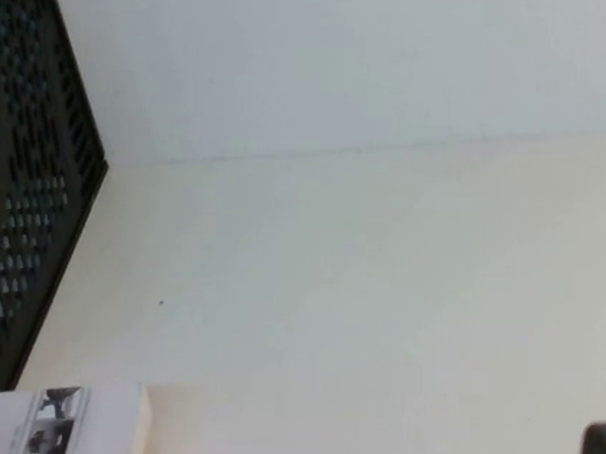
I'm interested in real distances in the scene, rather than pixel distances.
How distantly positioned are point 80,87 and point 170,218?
0.375ft

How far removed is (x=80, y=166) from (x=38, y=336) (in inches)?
5.52

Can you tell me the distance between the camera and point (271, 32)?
1.982ft

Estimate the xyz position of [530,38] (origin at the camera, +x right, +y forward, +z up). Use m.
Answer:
(0.152, 0.594, 0.126)

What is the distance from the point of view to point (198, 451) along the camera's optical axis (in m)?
0.45

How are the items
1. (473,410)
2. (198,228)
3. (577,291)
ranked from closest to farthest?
1. (473,410)
2. (577,291)
3. (198,228)

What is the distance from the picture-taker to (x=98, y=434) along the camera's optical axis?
42.9cm

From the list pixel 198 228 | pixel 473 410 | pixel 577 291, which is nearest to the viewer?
pixel 473 410

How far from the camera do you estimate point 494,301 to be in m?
0.51

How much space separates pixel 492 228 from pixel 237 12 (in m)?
0.22

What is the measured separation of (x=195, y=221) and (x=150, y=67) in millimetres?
116

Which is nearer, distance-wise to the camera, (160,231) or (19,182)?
(19,182)

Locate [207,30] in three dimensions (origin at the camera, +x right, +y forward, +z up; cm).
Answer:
(-6.6, 60.7, 13.5)

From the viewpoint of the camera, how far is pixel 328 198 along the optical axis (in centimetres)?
61.6

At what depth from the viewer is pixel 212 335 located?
51.8cm

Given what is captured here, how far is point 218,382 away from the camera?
1.598 feet

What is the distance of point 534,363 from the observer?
47.1 cm

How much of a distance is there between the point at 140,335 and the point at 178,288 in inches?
1.72

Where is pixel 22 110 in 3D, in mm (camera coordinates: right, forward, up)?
(-169, 531, 70)

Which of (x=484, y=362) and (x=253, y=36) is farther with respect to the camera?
(x=253, y=36)

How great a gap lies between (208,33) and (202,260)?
0.16 meters

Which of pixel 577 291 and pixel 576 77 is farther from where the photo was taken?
pixel 576 77

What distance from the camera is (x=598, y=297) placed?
1.657ft
